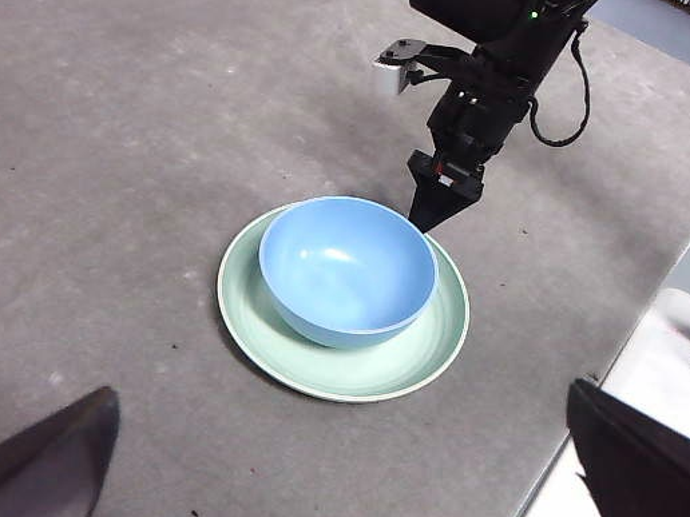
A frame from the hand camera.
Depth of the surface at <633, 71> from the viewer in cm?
Around 86 centimeters.
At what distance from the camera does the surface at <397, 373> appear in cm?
Around 46 centimeters.
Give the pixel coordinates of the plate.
<441, 333>
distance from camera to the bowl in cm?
Around 52 centimeters.
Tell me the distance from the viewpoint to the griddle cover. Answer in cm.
Griddle cover not found.
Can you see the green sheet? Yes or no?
No.
